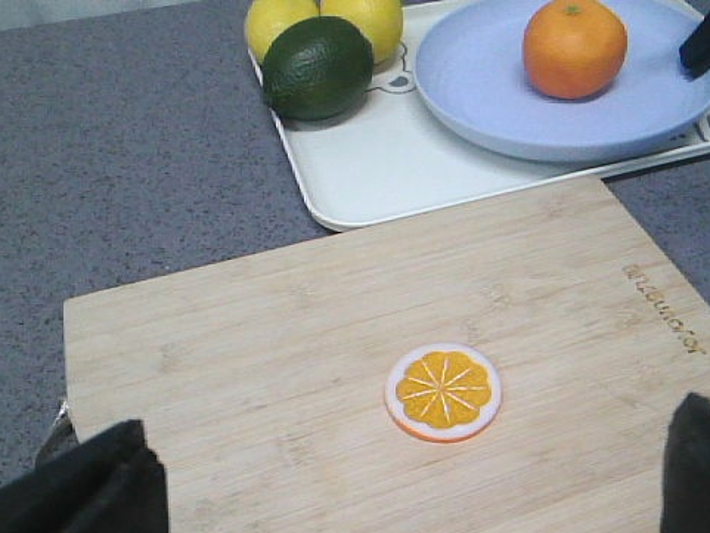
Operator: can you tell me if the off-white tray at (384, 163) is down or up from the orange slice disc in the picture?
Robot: up
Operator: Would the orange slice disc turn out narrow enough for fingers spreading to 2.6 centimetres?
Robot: no
